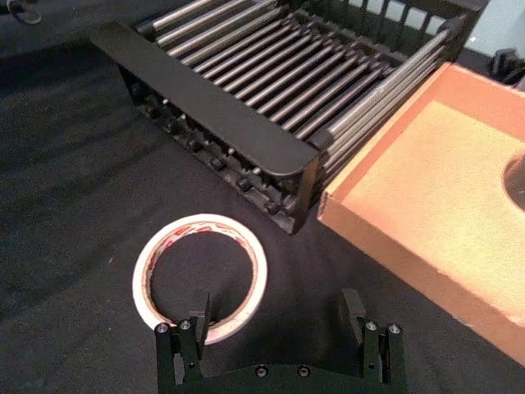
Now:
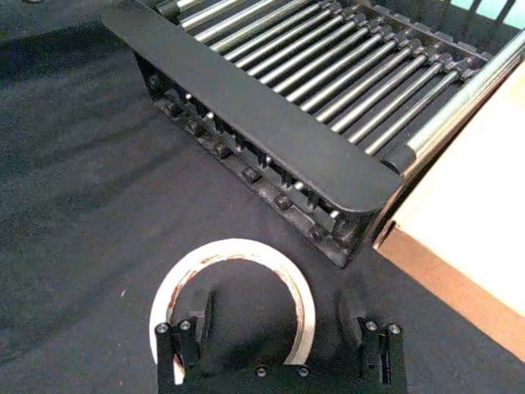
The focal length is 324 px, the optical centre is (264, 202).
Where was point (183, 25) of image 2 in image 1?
[158, 41]
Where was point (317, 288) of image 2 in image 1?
[270, 252]
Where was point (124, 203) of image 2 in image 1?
[111, 190]
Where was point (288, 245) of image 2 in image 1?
[248, 219]
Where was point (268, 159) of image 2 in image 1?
[232, 150]
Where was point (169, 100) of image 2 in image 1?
[149, 105]
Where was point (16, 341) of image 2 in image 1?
[22, 300]
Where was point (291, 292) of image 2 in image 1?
[249, 255]
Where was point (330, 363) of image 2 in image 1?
[279, 306]
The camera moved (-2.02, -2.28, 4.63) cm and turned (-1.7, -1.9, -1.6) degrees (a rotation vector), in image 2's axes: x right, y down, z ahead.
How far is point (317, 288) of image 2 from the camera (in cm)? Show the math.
Same point in image 1: (270, 252)
Lens distortion: small
Without the rotation = (270, 252) rotated by (1.7, 1.9, 1.6) degrees = (279, 243)
Shift in y = 243 − 288 = -45 px
Pixels from centre = 243 − 202 = 41 px
Depth = (focal length × move down − pixels from centre × move ahead) / shift = (324 × (-2.28) − 41 × 4.63) / (-45) = (-738.72 − 189.83) / (-45) = -928.55 / (-45) = 20.6 cm
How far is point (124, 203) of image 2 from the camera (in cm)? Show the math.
Same point in image 1: (111, 190)
Lens distortion: small
Without the rotation = (111, 190) rotated by (1.7, 1.9, 1.6) degrees = (124, 177)
Shift in y = 177 − 203 = -26 px
Pixels from centre = 177 − 202 = -25 px
Depth = (focal length × move down − pixels from centre × move ahead) / shift = (324 × (-2.28) − (-25) × 4.63) / (-26) = (-738.72 − (-115.75)) / (-26) = -622.97 / (-26) = 24.0 cm
